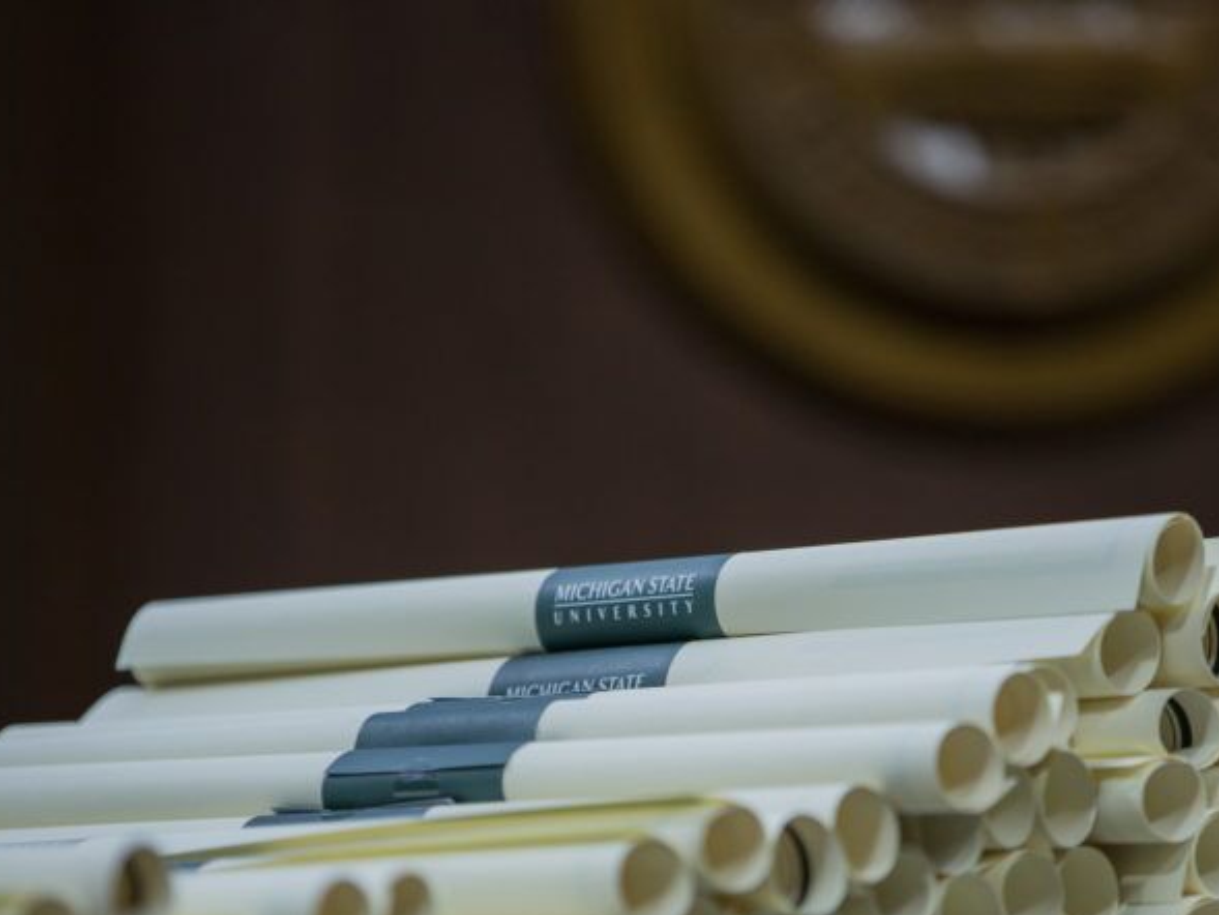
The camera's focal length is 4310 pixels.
**Compute the depth of the rolled diploma near (x=477, y=775) in camera coordinates. Give it in centimeters.**
88.9 cm

**What's the distance to the topmost rolled diploma near (x=677, y=601) from the camera position? Give it in centimeters.**
94.8 cm

**How far is the point at (x=1162, y=624) from me, looking through this camera? Give it in centimeters.**
88.6 cm

